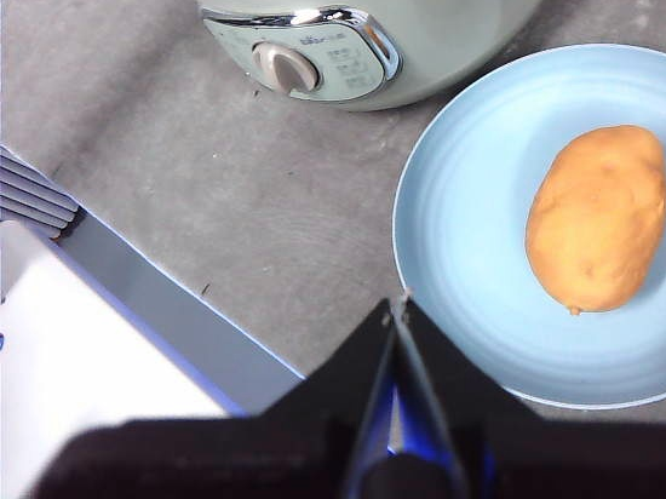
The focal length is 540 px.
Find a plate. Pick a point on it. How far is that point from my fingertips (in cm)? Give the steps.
Where the fingertips would meet: pixel (396, 312), depth ≈ 13.4 cm
Plate: pixel (472, 185), depth ≈ 33.4 cm
Ahead = object depth − fingertip depth = 33.4 − 13.4 = 20.0 cm
Right of the fingertips ≈ 4.7 cm
Down from the fingertips ≈ -3.9 cm
Total distance = √(ahead² + right² + down²) = √(20.0² + 4.7² + (-3.9)²) = 20.9 cm
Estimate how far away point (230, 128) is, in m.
0.433
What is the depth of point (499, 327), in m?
0.300
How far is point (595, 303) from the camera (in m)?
0.253
